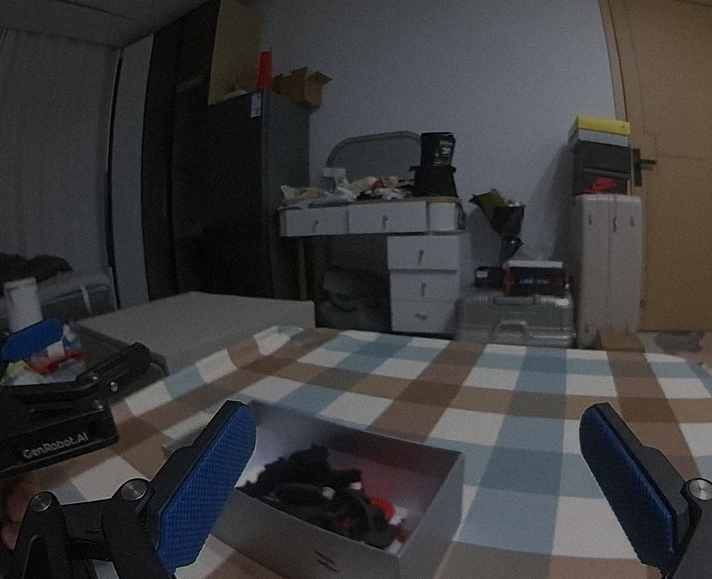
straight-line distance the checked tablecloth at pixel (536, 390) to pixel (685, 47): 241 centimeters
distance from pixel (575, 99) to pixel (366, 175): 127 centimeters
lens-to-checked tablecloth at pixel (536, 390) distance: 41 centimeters
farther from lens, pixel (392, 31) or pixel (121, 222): pixel (121, 222)
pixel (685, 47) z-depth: 130 centimeters
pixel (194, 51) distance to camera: 220 centimeters
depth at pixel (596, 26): 153 centimeters
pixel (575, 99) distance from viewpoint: 169 centimeters
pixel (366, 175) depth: 220 centimeters
